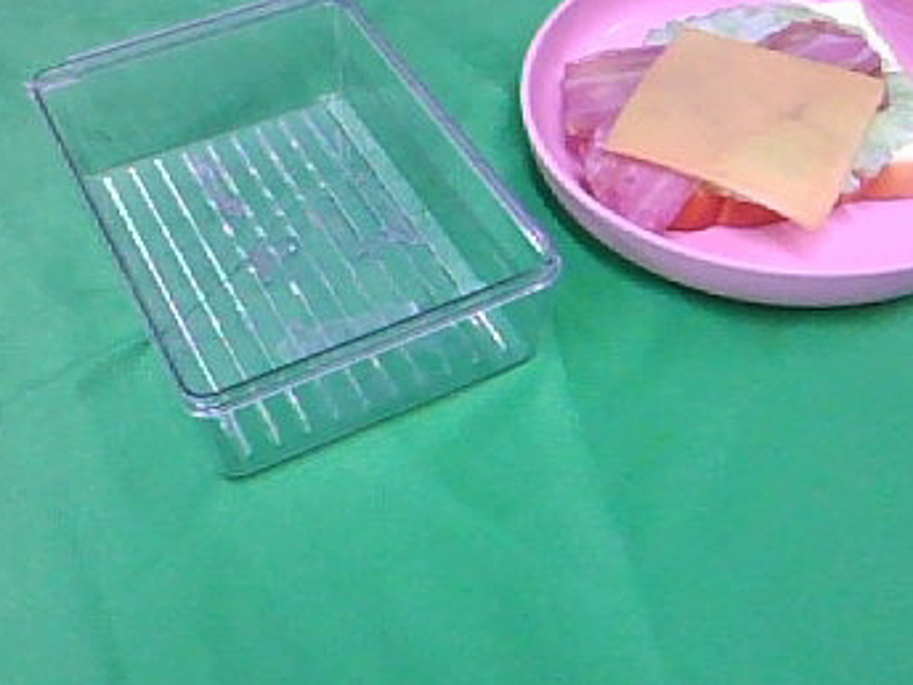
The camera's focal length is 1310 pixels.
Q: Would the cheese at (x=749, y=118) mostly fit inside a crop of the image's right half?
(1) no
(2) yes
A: (2)
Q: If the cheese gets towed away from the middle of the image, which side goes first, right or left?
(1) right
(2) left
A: (1)
